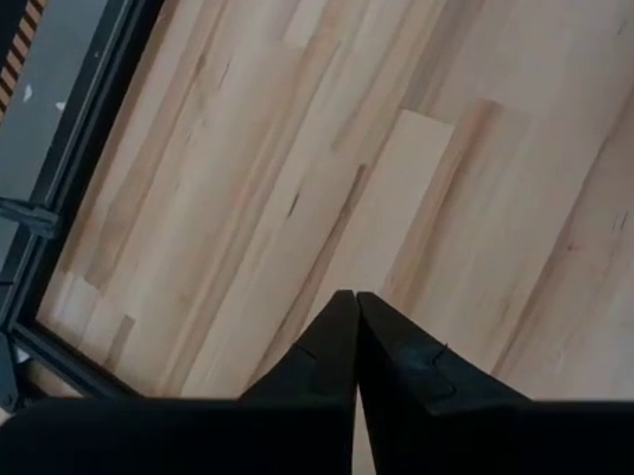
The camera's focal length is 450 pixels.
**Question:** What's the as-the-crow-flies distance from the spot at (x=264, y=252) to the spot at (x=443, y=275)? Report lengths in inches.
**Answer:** about 5.6 inches

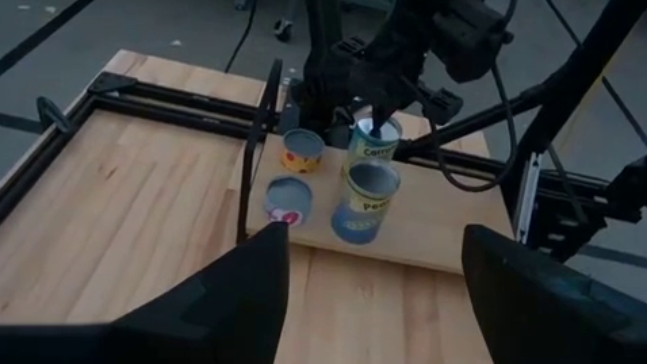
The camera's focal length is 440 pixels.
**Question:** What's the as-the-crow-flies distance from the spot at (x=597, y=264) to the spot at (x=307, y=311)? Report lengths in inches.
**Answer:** about 74.2 inches

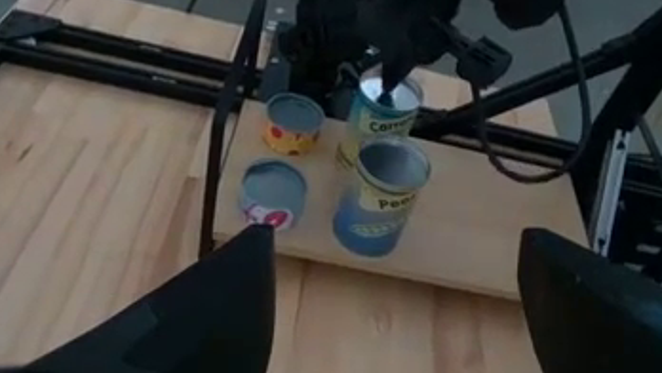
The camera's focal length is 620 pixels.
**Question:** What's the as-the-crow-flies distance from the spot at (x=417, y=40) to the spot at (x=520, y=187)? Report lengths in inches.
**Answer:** about 10.5 inches

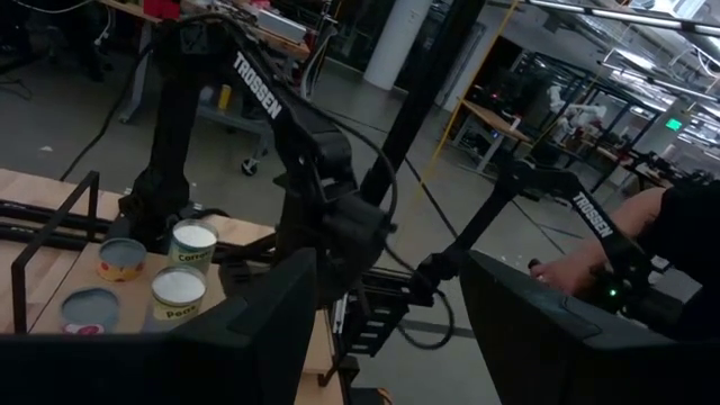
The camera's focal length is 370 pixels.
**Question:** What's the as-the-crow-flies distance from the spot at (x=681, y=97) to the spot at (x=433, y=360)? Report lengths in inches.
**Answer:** about 186.6 inches

